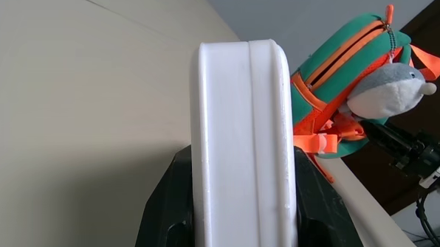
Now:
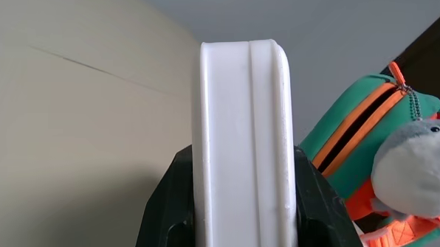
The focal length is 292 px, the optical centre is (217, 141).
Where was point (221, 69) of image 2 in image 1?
moved
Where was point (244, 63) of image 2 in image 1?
moved
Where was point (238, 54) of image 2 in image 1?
moved
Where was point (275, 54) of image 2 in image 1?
on the gripper
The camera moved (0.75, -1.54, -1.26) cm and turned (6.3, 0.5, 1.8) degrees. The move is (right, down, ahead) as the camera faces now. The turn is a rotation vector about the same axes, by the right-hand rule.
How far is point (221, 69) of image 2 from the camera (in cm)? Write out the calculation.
Match in image 1: it moved, so can't triangulate
Depth by eye ≈ 8.5 cm
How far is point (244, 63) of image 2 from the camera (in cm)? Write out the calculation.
Match in image 1: it moved, so can't triangulate
Depth by eye ≈ 8.5 cm
